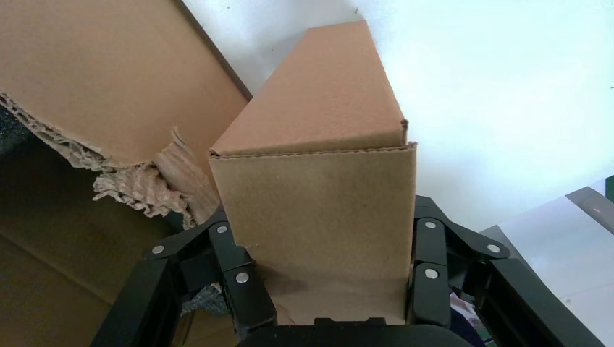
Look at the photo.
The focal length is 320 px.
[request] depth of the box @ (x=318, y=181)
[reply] about 85 mm
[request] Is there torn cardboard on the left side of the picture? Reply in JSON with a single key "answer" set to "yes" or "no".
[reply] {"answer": "yes"}
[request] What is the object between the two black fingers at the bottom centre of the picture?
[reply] It is a brown cardboard box.
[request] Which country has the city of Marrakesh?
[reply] Morocco
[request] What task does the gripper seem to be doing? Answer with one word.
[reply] Grasping
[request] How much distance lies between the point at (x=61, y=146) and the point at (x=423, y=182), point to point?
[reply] about 340 mm
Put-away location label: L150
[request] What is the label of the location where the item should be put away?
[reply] The item should be put away at location L150.
